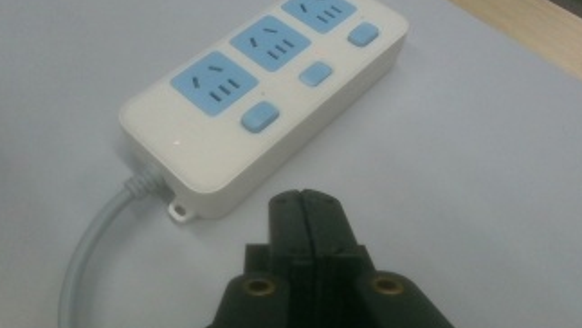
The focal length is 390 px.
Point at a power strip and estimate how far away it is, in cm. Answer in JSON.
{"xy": [227, 116], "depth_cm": 19.3}
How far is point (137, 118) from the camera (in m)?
0.191
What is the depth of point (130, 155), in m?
0.215
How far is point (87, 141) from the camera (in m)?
0.218
